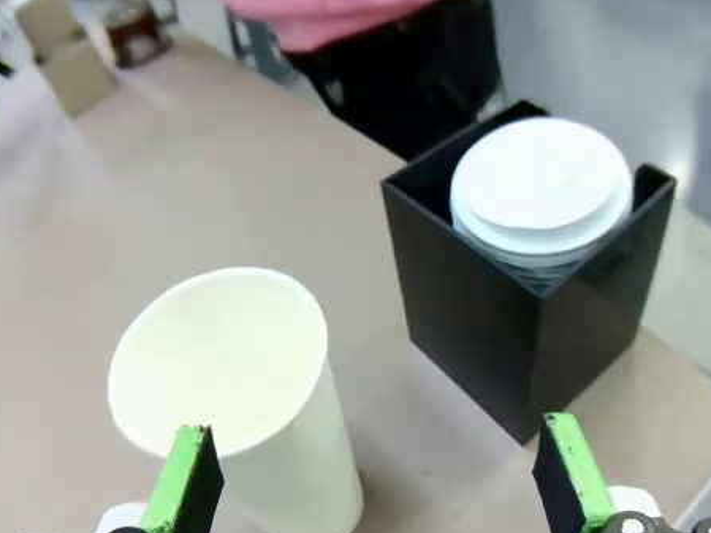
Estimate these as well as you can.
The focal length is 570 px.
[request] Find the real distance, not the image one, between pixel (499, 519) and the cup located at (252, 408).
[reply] About 15.3 cm
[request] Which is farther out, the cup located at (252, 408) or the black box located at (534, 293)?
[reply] The cup
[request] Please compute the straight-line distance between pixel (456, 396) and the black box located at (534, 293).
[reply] About 14.7 cm
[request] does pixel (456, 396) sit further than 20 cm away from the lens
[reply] Yes
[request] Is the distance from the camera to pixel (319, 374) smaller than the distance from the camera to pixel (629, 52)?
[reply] Yes
